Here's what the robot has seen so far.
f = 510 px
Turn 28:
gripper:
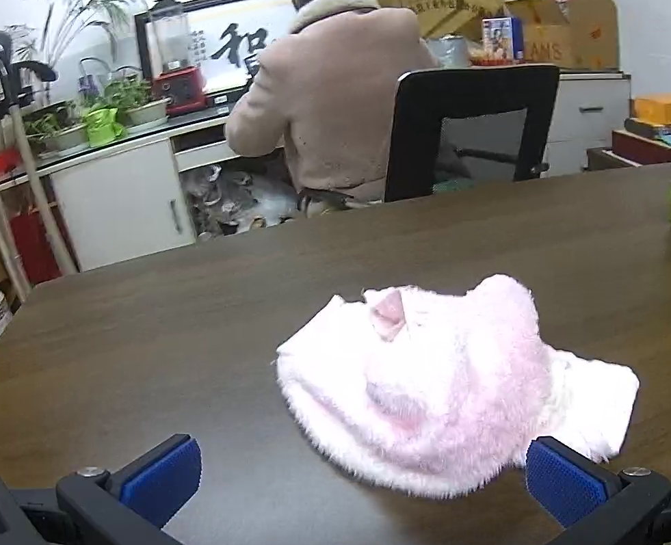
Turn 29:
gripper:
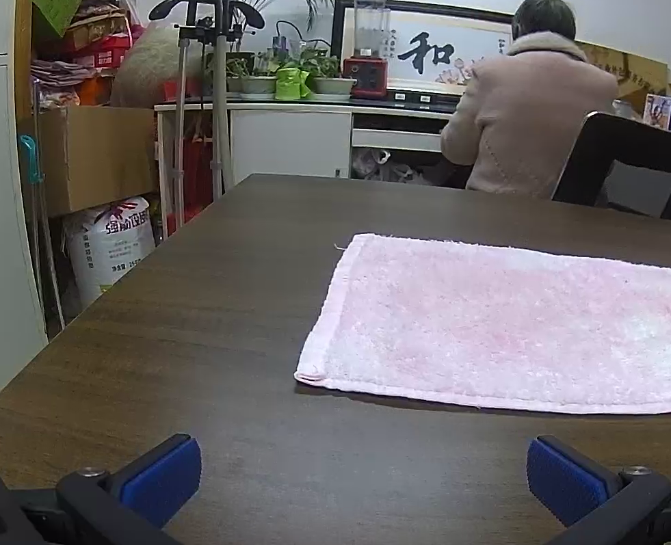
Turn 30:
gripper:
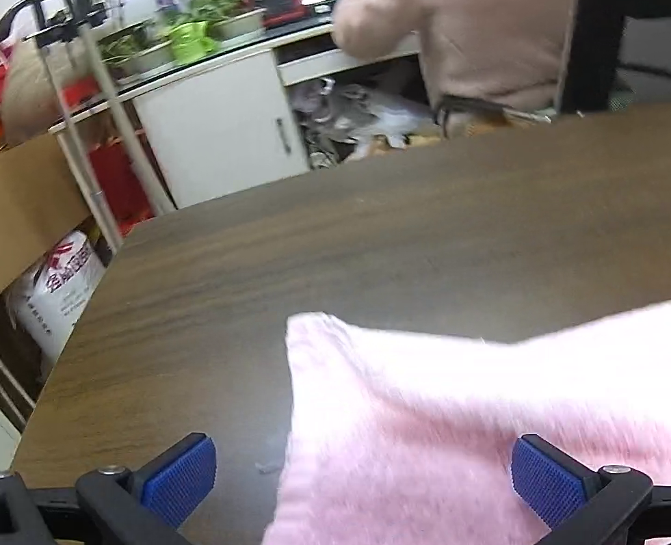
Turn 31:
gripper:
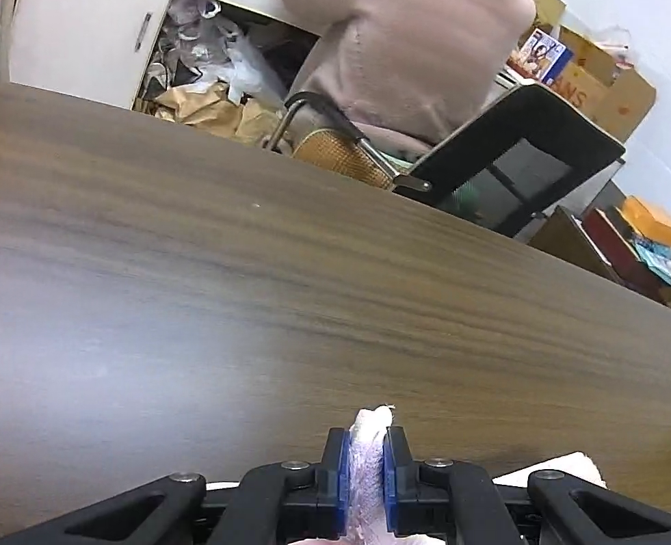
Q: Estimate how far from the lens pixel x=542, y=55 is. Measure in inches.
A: 67.2
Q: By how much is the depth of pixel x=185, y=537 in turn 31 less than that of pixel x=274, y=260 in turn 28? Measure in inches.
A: 18.9
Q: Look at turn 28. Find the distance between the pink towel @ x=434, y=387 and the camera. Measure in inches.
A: 9.4
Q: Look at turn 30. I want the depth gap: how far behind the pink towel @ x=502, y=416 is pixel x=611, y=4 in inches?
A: 17.0
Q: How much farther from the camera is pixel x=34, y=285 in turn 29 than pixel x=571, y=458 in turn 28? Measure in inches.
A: 42.3
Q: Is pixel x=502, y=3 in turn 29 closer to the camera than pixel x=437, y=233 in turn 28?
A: No
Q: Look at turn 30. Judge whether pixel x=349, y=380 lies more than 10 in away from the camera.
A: No
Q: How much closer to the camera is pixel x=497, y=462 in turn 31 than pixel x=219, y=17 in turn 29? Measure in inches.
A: 44.3
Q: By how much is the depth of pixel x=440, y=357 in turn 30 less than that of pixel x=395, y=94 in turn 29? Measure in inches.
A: 70.8
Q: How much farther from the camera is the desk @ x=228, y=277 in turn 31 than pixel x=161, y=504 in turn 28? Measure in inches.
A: 7.0
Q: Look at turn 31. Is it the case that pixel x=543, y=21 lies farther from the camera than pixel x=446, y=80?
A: Yes
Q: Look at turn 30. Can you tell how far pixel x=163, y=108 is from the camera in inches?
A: 53.5
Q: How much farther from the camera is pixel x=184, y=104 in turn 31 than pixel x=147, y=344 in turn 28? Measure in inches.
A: 34.2
